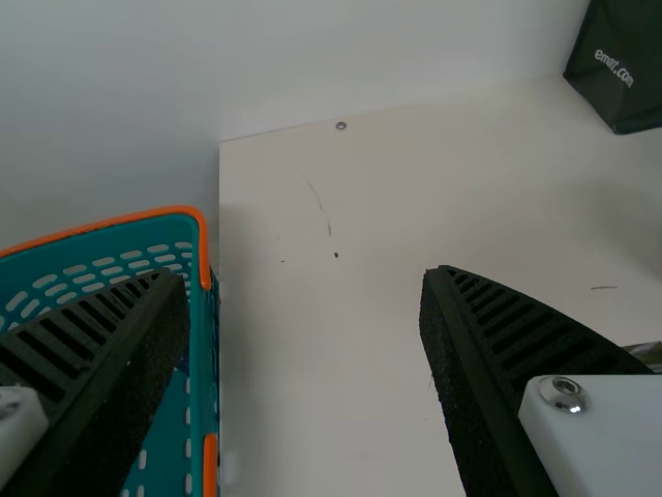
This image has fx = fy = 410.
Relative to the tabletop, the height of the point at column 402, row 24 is 10.9 cm.
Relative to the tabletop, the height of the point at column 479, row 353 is 27.5 cm.
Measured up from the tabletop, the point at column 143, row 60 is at 13.0 cm.
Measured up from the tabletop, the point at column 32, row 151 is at 4.6 cm.
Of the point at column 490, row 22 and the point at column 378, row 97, the point at column 378, row 97 is lower.
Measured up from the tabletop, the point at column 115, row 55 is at 14.2 cm.
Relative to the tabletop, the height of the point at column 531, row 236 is 0.0 cm.
